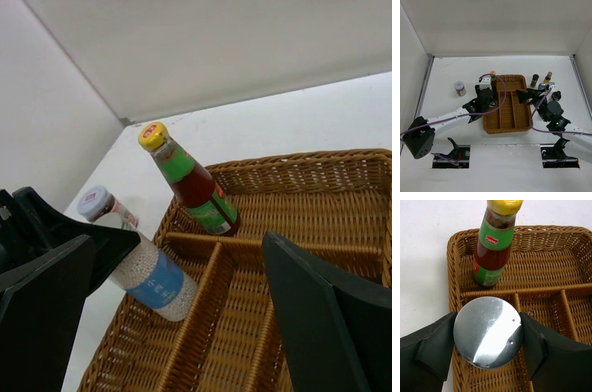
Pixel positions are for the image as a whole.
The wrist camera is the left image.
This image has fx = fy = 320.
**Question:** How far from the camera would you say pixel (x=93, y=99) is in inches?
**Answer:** 36.0 inches.

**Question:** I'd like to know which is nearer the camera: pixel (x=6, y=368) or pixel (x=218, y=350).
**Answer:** Pixel (x=6, y=368).

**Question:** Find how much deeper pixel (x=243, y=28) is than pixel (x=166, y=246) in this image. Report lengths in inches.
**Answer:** 5.4 inches.

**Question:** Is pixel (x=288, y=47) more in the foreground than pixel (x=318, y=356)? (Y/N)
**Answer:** N.

